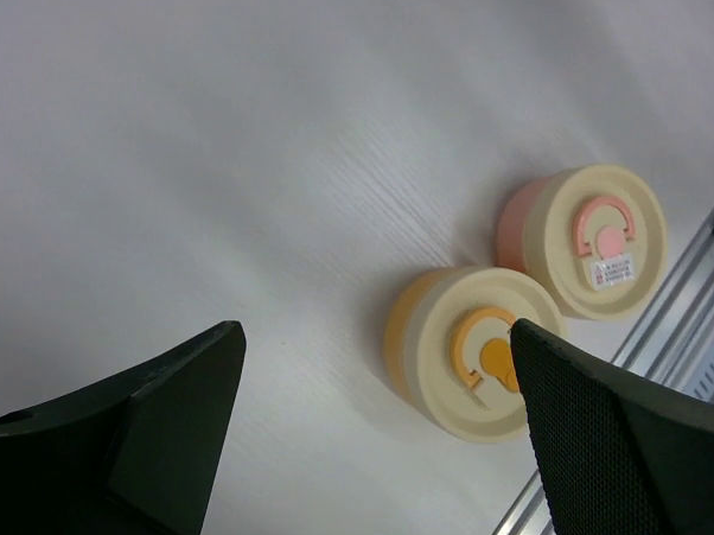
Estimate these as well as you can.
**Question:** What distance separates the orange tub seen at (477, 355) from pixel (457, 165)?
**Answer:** 15.2 cm.

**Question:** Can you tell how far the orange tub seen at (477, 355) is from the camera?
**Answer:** 29.4 cm.

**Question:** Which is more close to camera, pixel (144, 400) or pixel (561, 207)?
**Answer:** Pixel (144, 400).

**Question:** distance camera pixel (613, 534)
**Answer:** 8.3 cm.

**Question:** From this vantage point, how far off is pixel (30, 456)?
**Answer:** 6.1 cm.

